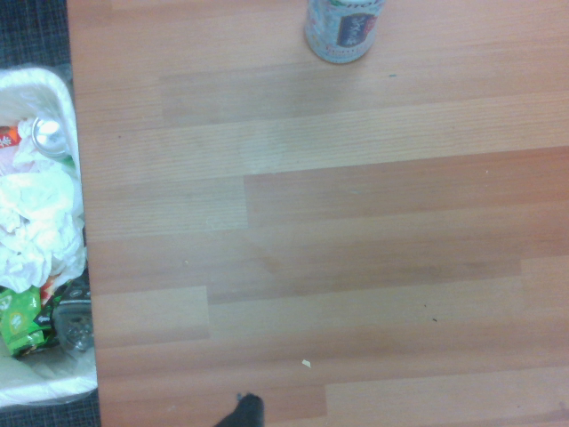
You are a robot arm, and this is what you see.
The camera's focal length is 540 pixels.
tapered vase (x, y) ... Tapered vase not visible
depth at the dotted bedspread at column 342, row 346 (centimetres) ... Not in this picture
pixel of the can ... column 345, row 31
